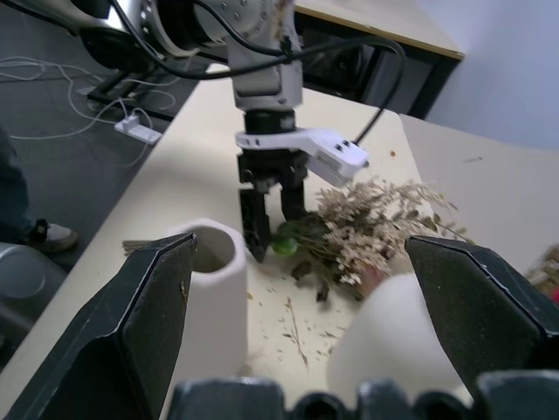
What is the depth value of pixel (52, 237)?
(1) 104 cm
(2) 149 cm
1
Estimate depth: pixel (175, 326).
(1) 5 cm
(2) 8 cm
2
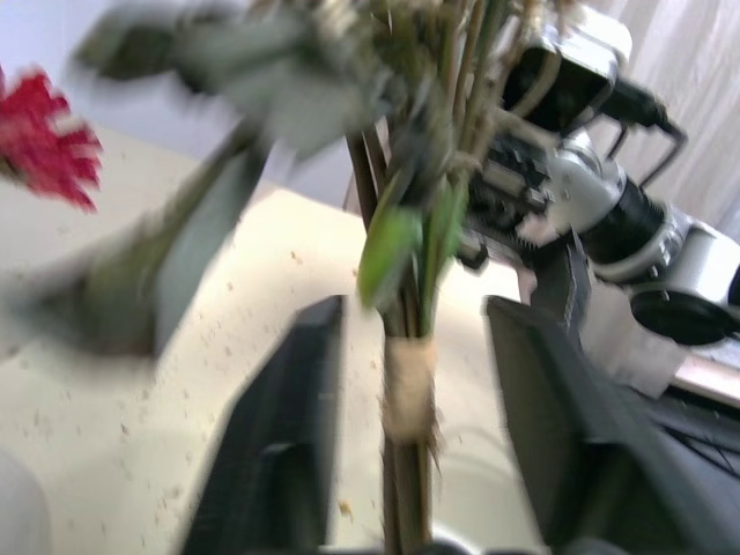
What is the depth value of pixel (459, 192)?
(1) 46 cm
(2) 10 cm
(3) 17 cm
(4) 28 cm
2
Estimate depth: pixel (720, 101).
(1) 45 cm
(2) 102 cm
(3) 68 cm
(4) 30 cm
2
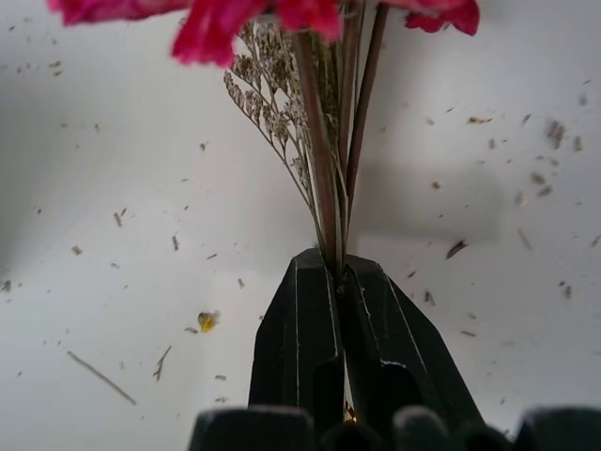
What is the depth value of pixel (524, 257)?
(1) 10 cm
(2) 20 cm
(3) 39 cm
1
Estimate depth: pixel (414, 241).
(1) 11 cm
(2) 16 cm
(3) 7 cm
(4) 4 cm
1
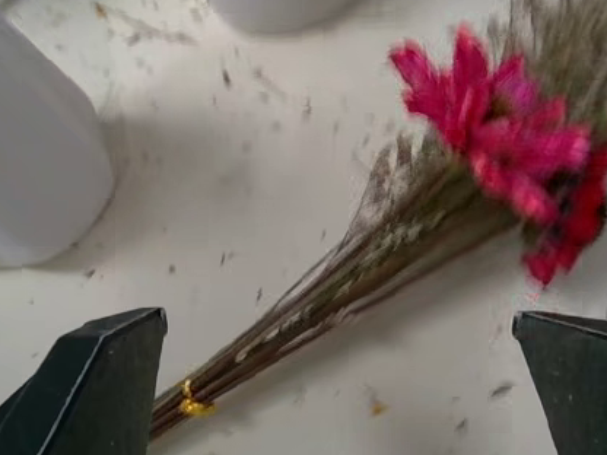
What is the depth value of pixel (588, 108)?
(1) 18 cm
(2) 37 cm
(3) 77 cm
1
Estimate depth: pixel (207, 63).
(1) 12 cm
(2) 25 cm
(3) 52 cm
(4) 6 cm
2
